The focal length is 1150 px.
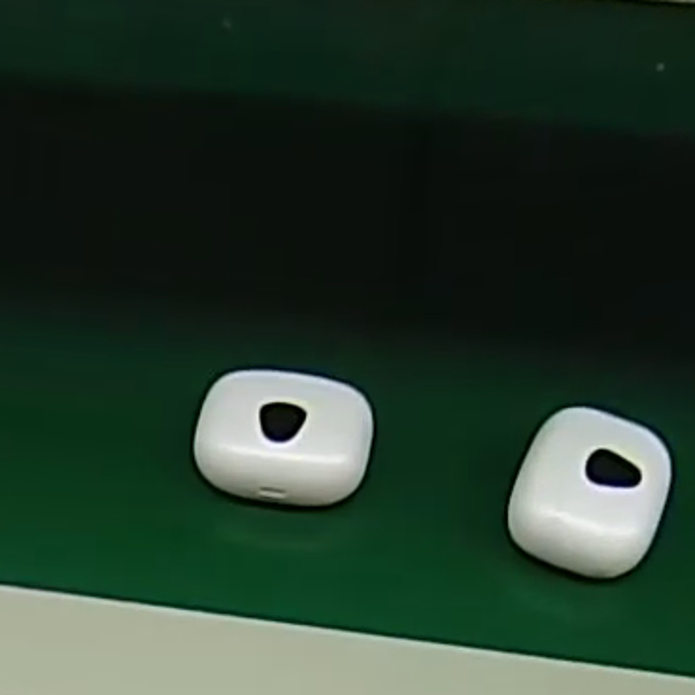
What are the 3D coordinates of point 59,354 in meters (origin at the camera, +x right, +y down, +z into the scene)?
(-0.177, 0.004, 0.698)

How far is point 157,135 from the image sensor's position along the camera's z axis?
0.729 m

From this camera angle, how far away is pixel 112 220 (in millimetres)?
717

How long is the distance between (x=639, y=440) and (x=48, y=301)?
0.424m

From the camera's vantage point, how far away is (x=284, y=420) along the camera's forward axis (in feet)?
1.264

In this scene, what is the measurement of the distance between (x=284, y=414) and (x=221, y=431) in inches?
0.86

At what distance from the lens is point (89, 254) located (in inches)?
28.06

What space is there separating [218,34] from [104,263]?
16.5cm

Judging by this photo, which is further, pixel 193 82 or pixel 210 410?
pixel 193 82

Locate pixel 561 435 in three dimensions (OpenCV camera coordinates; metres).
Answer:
(0.072, 0.030, 0.390)

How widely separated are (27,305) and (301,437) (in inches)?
14.28

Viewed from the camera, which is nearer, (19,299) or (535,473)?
(535,473)

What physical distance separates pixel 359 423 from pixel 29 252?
1.222 ft

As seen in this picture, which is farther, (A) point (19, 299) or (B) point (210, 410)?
(A) point (19, 299)

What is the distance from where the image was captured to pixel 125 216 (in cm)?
72.4

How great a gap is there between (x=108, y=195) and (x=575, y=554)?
0.441 m

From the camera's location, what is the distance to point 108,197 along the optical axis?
71.5 cm

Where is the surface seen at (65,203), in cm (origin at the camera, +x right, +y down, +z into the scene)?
(-17.3, -8.8, 70.5)

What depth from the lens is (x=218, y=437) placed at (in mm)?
385

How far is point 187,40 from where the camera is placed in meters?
0.731

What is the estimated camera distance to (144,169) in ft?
2.390
